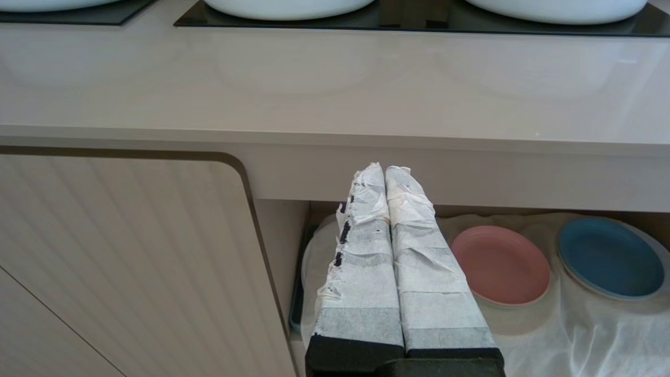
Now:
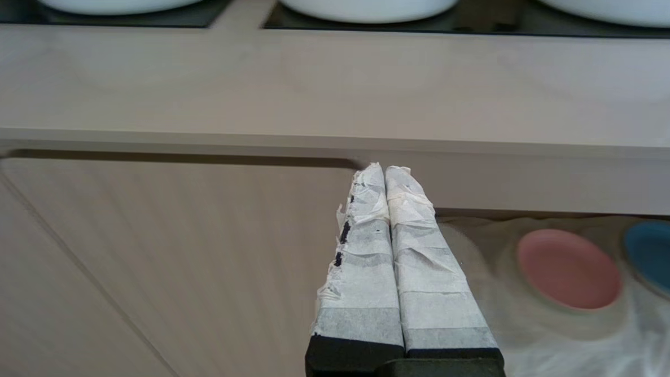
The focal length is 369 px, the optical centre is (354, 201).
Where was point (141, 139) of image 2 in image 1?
[23, 133]
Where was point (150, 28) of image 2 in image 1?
[71, 24]
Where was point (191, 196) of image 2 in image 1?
[86, 189]
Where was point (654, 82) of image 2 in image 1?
[544, 80]
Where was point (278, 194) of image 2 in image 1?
[168, 188]
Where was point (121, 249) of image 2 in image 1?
[33, 240]
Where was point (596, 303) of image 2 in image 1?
[524, 298]
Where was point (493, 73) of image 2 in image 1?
[389, 70]
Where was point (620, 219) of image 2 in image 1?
[562, 216]
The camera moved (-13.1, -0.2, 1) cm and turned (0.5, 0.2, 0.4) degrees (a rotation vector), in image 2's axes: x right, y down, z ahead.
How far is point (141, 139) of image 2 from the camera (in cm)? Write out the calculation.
In image 1: (23, 133)
Lens distortion: small
Without the rotation = (23, 133) rotated by (-0.5, -0.2, -0.4) degrees = (21, 138)
Disparity in x = 21 - 141 = -120 px
Pixels from centre = 21 - 354 = -333 px
Depth = (focal length * move right - pixels from centre * move ahead) / disparity = (369 * (-13.1) - (-333) * 1) / (-120) = (-4833.9 - (-333)) / (-120) = -4500.9 / (-120) = 37.5 cm
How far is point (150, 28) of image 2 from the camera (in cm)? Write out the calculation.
In image 1: (71, 24)
Lens distortion: small
Without the rotation = (71, 24) rotated by (-0.5, -0.2, -0.4) degrees = (69, 29)
Disparity in x = 69 - 150 = -81 px
Pixels from centre = 69 - 354 = -285 px
Depth = (focal length * move right - pixels from centre * move ahead) / disparity = (369 * (-13.1) - (-285) * 1) / (-81) = (-4833.9 - (-285)) / (-81) = -4548.9 / (-81) = 56.2 cm
